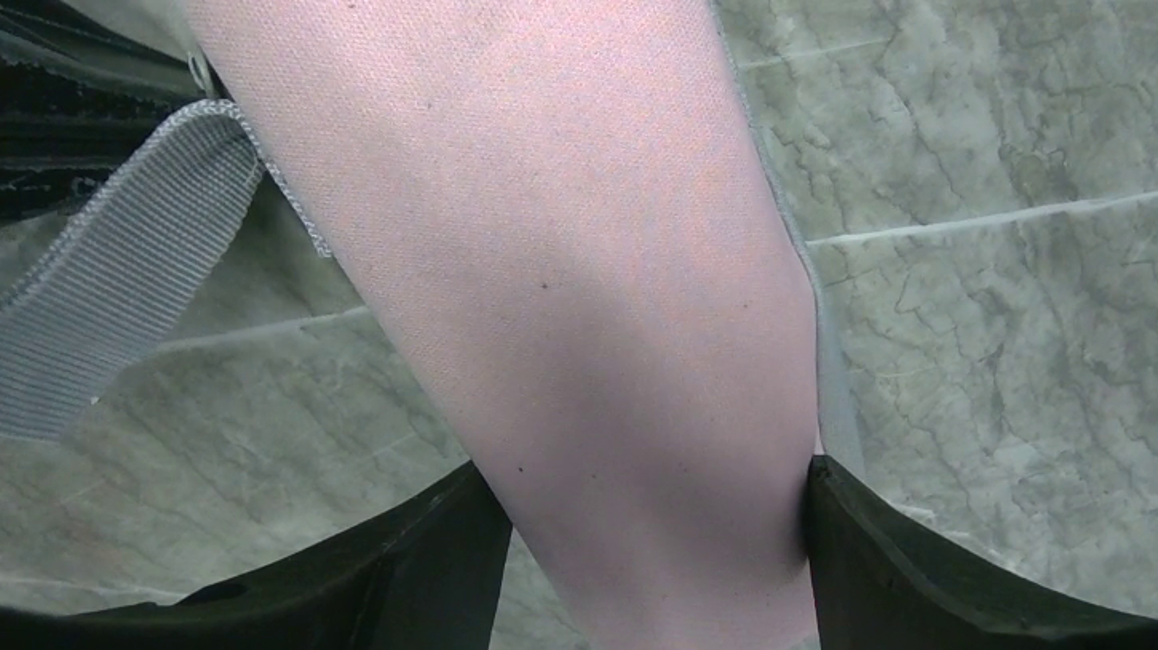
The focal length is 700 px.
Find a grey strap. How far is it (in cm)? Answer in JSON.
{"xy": [104, 294], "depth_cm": 10.8}
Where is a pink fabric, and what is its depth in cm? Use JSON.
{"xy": [508, 136], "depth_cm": 9.8}
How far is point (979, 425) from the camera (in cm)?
19.2
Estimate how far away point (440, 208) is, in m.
0.101
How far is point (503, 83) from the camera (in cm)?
9.6
